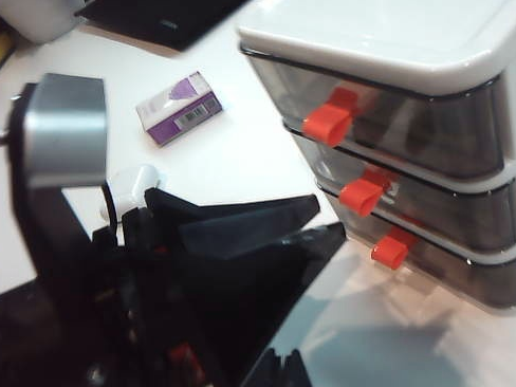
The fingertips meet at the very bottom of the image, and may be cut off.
1. to point at the drawer at (444, 135) how must the gripper move in left right and up down
right: 4.8 centimeters / up: 0.7 centimeters
